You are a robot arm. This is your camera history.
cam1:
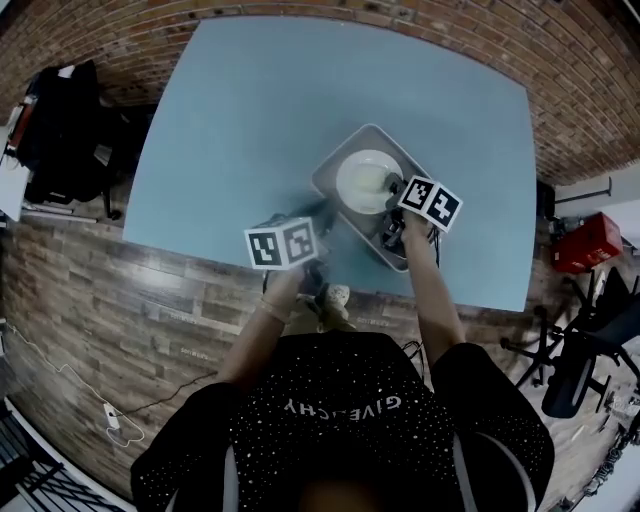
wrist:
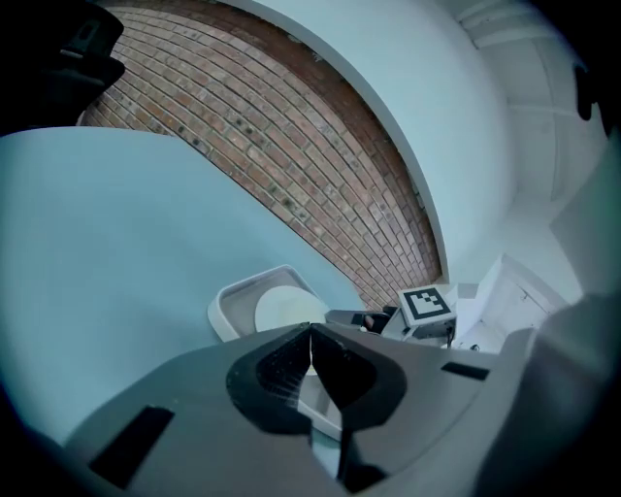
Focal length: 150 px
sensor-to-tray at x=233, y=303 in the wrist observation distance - 18 centimeters.
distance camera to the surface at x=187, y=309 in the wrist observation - 14 centimeters.
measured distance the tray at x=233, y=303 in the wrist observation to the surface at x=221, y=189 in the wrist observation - 44 centimeters.
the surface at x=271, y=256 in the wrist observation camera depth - 39 centimeters.
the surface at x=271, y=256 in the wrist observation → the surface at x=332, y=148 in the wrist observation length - 58 centimeters.
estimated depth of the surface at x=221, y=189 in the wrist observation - 45 centimeters.
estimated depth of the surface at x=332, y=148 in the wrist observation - 60 centimeters.
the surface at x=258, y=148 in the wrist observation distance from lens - 55 centimeters.
